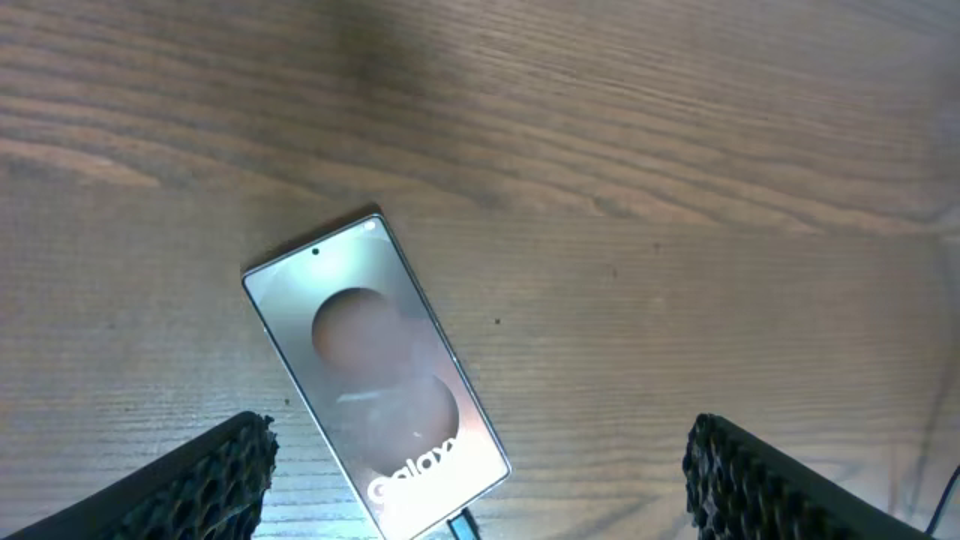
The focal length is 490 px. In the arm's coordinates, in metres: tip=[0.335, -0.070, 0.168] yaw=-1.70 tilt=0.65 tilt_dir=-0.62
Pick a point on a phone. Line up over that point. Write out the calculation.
Phone: at (351, 327)
Where the gripper would land: (369, 366)
Offset right in the picture ≈ -0.011 m
Offset up in the picture ≈ 0.021 m
Picture right, in the arm's axes = (cos(yaw), sin(yaw)) = (cos(-1.70), sin(-1.70)) = (-0.129, -0.992)
Picture up, in the arm's axes = (-sin(yaw), cos(yaw)) = (0.992, -0.129)
Move = offset right × picture right + offset up × picture up = -0.011 × (-0.129, -0.992) + 0.021 × (0.992, -0.129) = (0.022, 0.008) m
Target = tip + move = (0.335, -0.070) + (0.022, 0.008) = (0.357, -0.062) m
Distance to move = √(0.022² + 0.008²) = 0.023 m
Lined up to begin with (within 0.02 m)? 0.023 ≥ 0.02, so no
